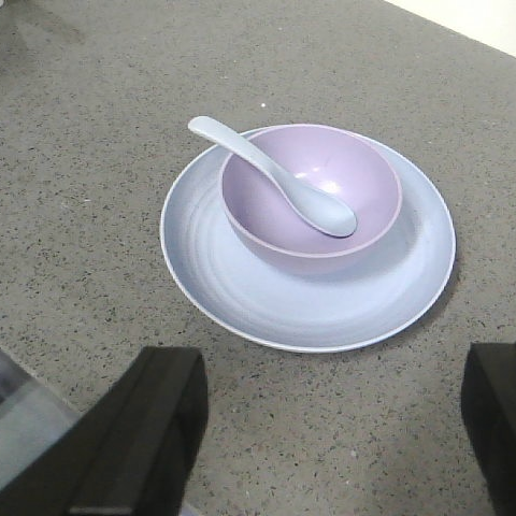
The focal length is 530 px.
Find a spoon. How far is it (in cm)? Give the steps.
Position in the image: (326, 212)
Edge pixels: (189, 122), (353, 231)
Size in pixels = sqrt((353 - 189)^2 + (231 - 122)^2) = 197 px
Actual size: about 14.9 cm
Depth = focal length * actual size / size in pixels = 530 * 14.9 / 197 = 40.1 cm
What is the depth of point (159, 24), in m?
0.621
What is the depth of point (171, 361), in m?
0.100
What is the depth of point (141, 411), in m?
0.087
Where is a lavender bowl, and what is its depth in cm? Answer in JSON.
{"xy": [330, 158], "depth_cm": 44.4}
